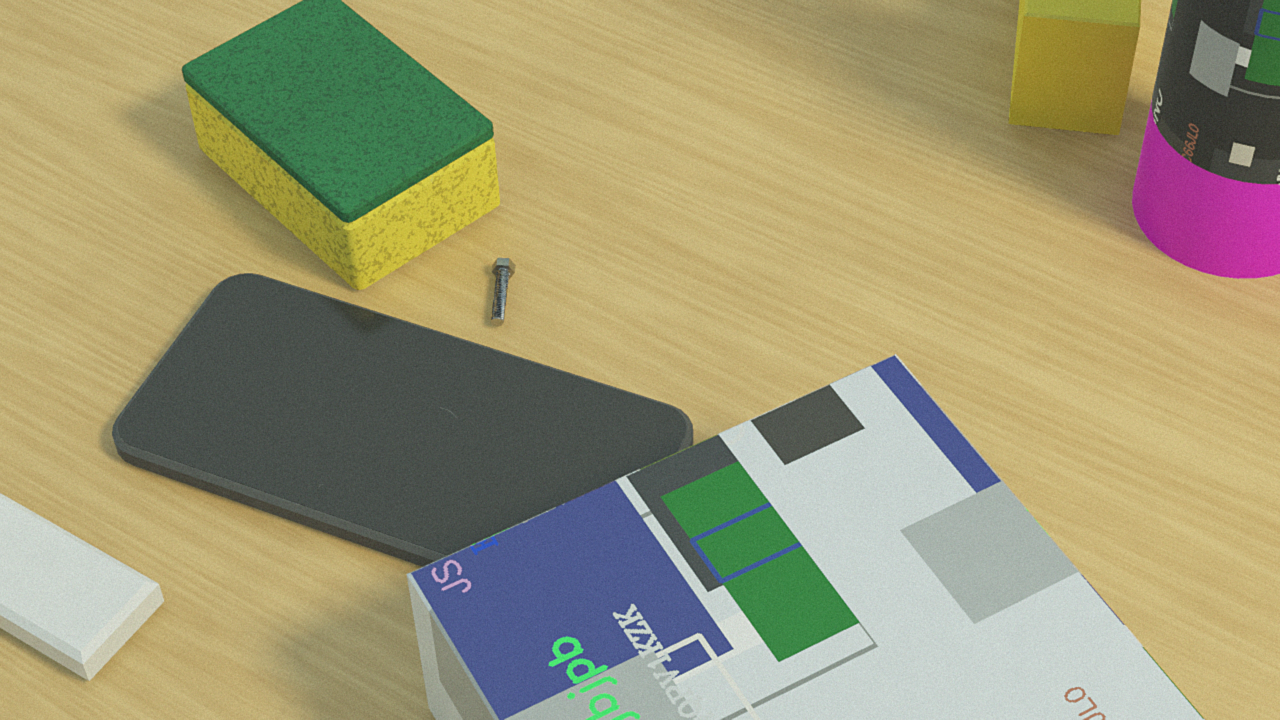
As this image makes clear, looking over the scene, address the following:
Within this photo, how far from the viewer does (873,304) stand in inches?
26.52

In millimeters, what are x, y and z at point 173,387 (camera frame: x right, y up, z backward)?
(-134, -8, -646)

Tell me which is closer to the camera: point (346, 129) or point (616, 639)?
point (616, 639)

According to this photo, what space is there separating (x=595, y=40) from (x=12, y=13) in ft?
0.659

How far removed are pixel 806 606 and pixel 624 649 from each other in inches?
1.75

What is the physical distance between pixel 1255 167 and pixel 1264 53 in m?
0.042

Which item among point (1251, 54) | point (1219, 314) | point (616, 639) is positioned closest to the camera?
point (616, 639)

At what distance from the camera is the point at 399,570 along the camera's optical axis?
61.3 cm

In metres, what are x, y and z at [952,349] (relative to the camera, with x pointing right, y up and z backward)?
(0.092, 0.003, -0.661)

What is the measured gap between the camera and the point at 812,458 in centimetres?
55.8

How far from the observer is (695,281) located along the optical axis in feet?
2.235

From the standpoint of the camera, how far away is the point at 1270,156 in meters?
0.639

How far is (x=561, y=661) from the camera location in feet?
1.706

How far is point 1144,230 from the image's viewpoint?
2.264 ft

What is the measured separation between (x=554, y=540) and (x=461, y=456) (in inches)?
3.60

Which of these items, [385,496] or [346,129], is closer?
[385,496]

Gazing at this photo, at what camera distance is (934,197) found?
2.306 ft
